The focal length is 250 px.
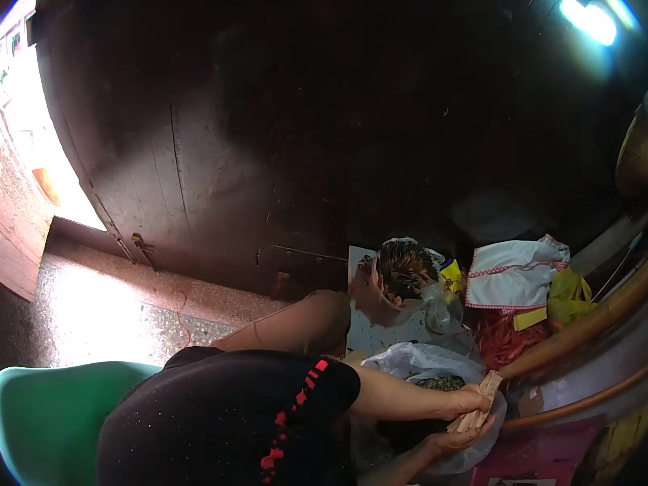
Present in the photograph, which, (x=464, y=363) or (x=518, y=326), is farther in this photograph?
(x=518, y=326)

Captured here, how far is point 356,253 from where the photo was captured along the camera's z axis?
0.647 meters

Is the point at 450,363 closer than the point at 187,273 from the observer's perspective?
Yes

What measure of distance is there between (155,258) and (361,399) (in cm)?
90.6

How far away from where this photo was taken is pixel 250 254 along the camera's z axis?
2.595 feet

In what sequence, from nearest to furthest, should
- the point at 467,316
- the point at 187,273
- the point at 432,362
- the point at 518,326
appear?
the point at 432,362
the point at 518,326
the point at 467,316
the point at 187,273

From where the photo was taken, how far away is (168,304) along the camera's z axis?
0.883 meters

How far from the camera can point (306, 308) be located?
1.585 feet

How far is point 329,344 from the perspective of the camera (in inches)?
18.58

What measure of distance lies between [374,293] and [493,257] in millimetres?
374

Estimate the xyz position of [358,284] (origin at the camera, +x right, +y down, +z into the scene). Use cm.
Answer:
(8.5, 10.1, 60.3)

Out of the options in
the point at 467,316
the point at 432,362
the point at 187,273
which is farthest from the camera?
the point at 187,273

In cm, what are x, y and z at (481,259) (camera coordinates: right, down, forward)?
(45.1, 4.8, 60.9)

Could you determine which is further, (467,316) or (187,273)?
(187,273)

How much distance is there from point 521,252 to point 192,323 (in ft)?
3.967

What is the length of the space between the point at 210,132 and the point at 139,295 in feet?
2.904

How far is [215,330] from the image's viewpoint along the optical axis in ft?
2.982

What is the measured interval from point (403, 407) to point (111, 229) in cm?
102.8

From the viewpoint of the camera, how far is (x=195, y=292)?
3.157 feet

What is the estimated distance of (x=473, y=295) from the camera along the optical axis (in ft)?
1.929

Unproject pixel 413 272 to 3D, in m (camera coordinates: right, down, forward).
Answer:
(0.196, 0.064, 0.520)

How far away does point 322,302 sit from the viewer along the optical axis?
0.501m

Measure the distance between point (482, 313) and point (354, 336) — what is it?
15.54 inches
